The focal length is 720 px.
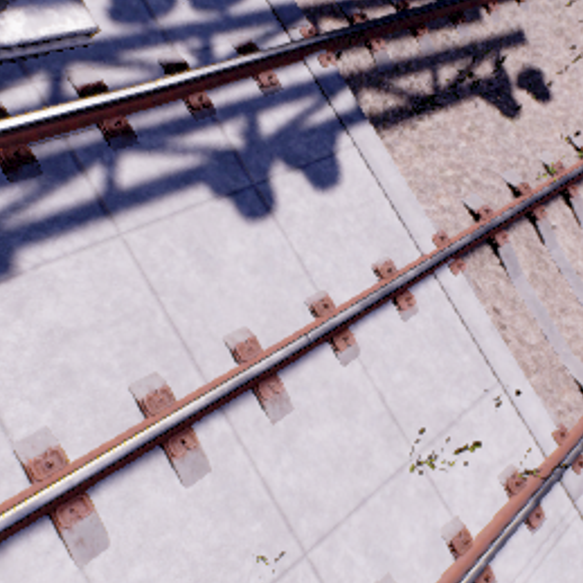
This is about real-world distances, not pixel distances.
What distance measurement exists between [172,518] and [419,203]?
3710 mm

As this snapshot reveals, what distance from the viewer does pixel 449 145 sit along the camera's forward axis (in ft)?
24.4

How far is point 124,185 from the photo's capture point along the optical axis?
5.18m

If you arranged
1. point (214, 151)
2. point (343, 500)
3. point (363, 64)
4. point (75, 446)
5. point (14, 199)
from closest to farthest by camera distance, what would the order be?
point (75, 446)
point (14, 199)
point (343, 500)
point (214, 151)
point (363, 64)

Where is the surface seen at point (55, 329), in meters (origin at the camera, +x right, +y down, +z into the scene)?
(-1.46, 0.23, 4.57)

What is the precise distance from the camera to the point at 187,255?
5.24 metres

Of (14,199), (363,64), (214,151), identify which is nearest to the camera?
(14,199)

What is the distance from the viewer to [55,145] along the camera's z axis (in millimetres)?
5013

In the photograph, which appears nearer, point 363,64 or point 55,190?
point 55,190

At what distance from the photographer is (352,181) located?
20.8ft

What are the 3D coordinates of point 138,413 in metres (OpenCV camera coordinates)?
(-0.96, 0.76, 4.65)

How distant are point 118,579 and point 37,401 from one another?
1.13 metres

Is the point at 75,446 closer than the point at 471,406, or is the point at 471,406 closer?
the point at 75,446

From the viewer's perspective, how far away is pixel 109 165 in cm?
517

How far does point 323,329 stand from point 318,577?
169cm

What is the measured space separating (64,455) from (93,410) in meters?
0.33

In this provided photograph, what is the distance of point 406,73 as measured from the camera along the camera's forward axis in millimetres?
7438

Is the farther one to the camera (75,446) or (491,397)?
(491,397)

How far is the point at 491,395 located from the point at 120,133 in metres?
3.78

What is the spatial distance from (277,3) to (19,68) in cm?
262

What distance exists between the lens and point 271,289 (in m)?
5.50

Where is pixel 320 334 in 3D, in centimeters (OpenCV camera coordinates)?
(23, 31, 533)

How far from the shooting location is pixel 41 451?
425cm
